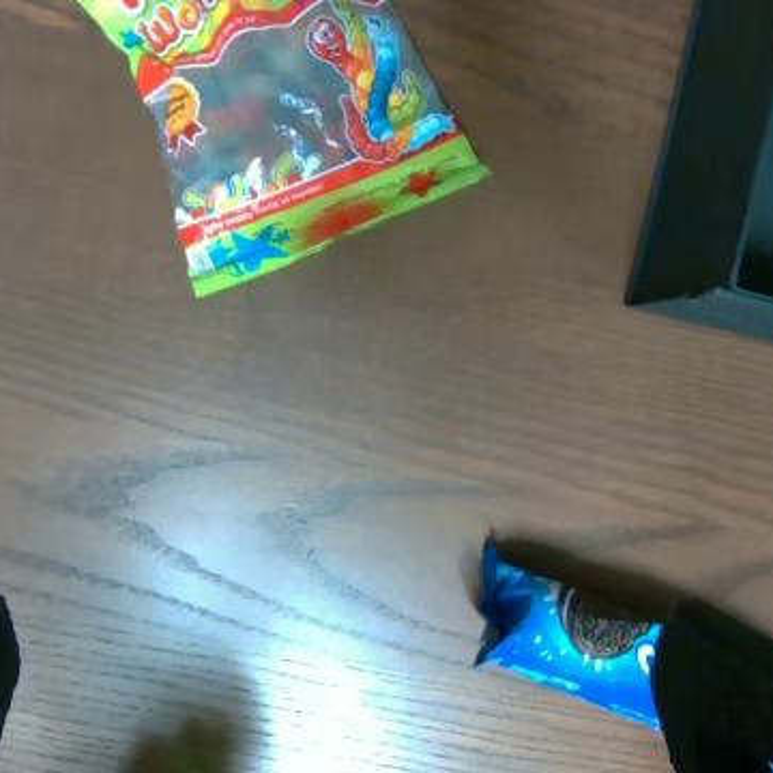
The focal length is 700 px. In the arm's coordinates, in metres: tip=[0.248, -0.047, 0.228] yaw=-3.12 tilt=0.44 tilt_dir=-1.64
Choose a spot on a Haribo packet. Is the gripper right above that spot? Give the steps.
Haribo packet: at (312, 132)
Where the gripper would land: (306, 448)
Offset right in the image ≈ 0.001 m
Offset up in the image ≈ 0.139 m
Image right, in the arm's axes = (cos(yaw), sin(yaw)) = (cos(-3.12), sin(-3.12)) = (-1.000, -0.022)
Image up, in the arm's axes = (-sin(yaw), cos(yaw)) = (0.022, -1.000)
Move = offset right · image right + offset up · image up = 0.001 · (-1.000, -0.022) + 0.139 · (0.022, -1.000) = (0.002, -0.139) m
Goal = tip + move = (0.248, -0.047) + (0.002, -0.139) = (0.250, -0.186) m
Length of the move = √(0.002² + (-0.139)²) = 0.139 m
Lined up (within 0.02 m)? 0.139 ≥ 0.02, so no
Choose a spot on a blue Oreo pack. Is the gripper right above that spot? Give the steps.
Blue Oreo pack: at (565, 640)
Where the gripper would land: (306, 448)
Offset right in the image ≈ 0.111 m
Offset up in the image ≈ -0.078 m
Image right, in the arm's axes = (cos(yaw), sin(yaw)) = (cos(-3.12), sin(-3.12)) = (-1.000, -0.022)
Image up, in the arm's axes = (-sin(yaw), cos(yaw)) = (0.022, -1.000)
Move = offset right · image right + offset up · image up = 0.111 · (-1.000, -0.022) + (-0.078) · (0.022, -1.000) = (-0.113, 0.076) m
Goal = tip + move = (0.248, -0.047) + (-0.113, 0.076) = (0.135, 0.029) m
Length of the move = √((-0.113)² + 0.076²) = 0.136 m
Lined up (within 0.02 m)? 0.136 ≥ 0.02, so no
